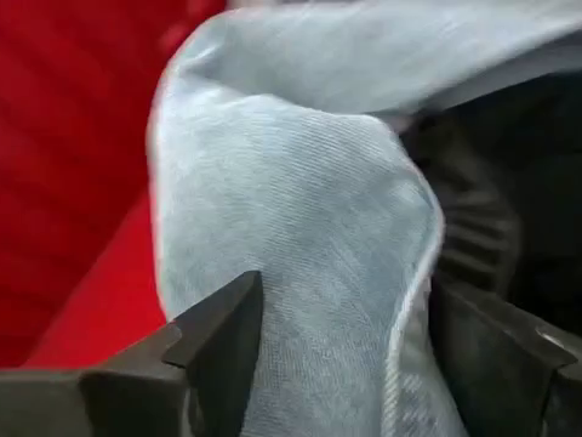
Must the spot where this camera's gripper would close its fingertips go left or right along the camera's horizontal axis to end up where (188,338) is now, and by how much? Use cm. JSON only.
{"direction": "left", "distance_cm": 3.2}

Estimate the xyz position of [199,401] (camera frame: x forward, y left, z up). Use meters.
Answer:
(0.063, 0.015, -0.029)

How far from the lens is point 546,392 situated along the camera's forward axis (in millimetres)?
57

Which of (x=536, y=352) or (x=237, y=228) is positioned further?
(x=237, y=228)

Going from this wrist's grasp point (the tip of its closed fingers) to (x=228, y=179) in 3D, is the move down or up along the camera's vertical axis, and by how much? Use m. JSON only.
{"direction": "up", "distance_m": 0.032}

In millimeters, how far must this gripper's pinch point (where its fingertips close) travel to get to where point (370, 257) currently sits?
13

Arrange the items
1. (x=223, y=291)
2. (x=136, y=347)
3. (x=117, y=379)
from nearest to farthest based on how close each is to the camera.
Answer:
1. (x=117, y=379)
2. (x=136, y=347)
3. (x=223, y=291)

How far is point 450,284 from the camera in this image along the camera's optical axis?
0.092m

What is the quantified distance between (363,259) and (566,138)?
4.86 inches

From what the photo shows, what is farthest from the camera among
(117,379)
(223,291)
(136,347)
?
(223,291)

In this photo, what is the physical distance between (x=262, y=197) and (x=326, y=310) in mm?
36

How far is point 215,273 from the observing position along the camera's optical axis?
11.4 centimetres

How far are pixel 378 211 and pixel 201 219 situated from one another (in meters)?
0.052

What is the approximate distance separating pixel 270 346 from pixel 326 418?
0.076ft

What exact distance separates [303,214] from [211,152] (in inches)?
1.39

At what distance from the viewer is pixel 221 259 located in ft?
0.375

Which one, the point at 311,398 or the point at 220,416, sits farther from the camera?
the point at 311,398

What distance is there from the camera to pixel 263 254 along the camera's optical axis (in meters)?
0.110

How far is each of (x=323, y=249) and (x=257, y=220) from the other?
20mm

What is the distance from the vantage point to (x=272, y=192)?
0.110 meters

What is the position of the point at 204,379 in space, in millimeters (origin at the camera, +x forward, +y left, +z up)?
(65, 14, -27)

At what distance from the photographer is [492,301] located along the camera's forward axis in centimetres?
8.2

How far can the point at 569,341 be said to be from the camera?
0.063m

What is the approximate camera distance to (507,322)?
2.80 inches

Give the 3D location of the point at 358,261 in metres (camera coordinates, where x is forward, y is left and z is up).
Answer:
(0.106, -0.018, -0.012)

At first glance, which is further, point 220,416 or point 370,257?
point 370,257

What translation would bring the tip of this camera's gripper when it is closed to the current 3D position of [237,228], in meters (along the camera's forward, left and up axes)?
(0.004, 0.030, 0.017)
